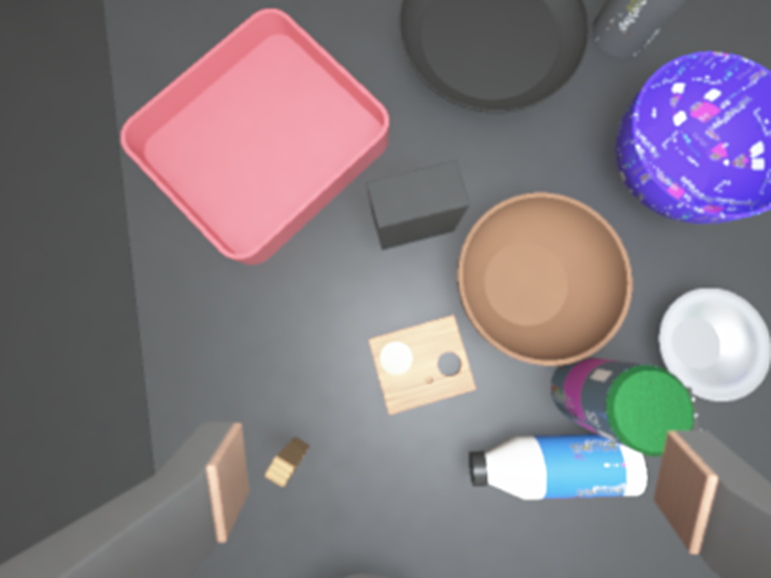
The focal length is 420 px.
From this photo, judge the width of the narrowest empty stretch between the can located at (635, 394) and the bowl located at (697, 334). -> 4.2 cm.
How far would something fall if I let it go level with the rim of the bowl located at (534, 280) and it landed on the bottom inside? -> 5.7 cm.
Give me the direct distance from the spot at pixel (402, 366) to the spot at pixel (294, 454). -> 12.6 cm.
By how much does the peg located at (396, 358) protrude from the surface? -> 0.9 cm.
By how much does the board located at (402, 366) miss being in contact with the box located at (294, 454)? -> 8.4 cm.
